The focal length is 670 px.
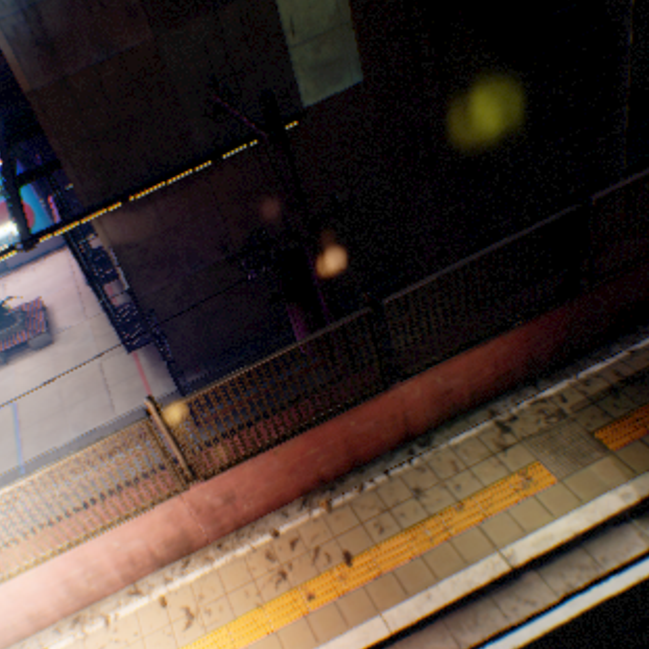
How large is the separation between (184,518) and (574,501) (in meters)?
4.22

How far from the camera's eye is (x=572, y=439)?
7.97m

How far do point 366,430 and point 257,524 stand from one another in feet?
5.65

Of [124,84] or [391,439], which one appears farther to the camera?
[124,84]

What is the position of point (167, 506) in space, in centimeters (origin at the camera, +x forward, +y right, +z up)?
(721, -176, -203)

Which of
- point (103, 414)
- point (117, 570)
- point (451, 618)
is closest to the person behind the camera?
point (451, 618)

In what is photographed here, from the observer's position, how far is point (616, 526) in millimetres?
7260

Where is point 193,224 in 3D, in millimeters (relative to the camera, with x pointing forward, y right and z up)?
(17846, -3615, 2678)

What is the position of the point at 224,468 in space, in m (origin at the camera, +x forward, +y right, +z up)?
(7.25, -1.13, -1.60)

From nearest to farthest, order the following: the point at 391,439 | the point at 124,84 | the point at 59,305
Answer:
the point at 391,439, the point at 124,84, the point at 59,305

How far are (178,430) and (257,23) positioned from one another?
1244 centimetres

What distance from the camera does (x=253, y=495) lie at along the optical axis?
25.3 ft

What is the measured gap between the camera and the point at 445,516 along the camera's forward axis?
7522 mm

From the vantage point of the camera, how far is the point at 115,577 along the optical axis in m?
7.43

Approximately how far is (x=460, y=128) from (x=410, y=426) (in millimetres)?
3654

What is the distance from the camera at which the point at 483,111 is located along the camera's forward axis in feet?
27.7

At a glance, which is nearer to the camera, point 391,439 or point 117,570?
point 117,570

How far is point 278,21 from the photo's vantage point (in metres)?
16.3

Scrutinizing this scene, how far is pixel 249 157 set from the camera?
1762 centimetres

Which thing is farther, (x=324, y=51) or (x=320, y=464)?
(x=324, y=51)

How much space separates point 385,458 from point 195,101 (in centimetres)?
1138

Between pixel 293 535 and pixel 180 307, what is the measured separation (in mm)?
12210

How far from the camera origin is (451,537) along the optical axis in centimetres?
731
